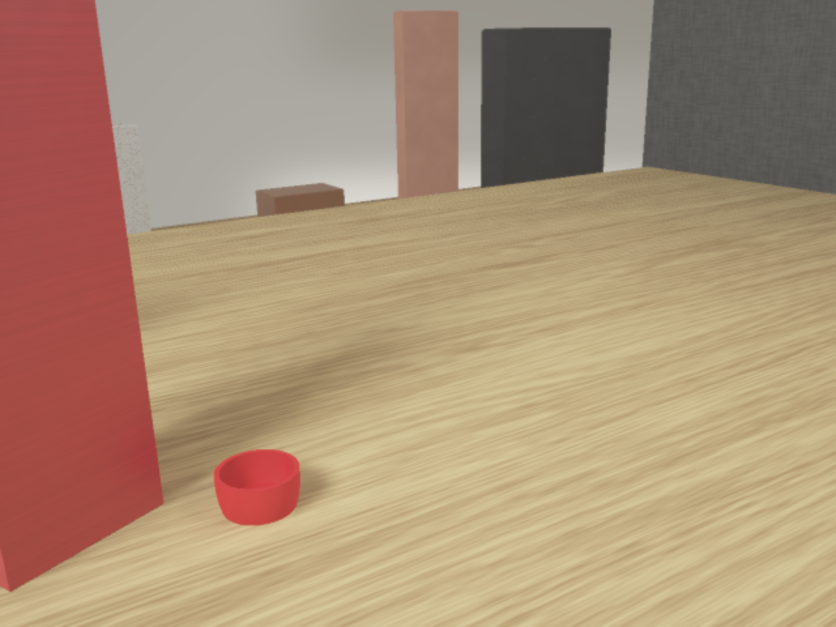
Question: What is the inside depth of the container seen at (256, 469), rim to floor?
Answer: 0.017 meters

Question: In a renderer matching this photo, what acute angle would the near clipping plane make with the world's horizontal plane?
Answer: 71°

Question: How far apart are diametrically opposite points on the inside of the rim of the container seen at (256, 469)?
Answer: 0.035 meters

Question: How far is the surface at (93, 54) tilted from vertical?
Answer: 0°

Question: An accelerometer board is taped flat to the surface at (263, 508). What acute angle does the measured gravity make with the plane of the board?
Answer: 6°

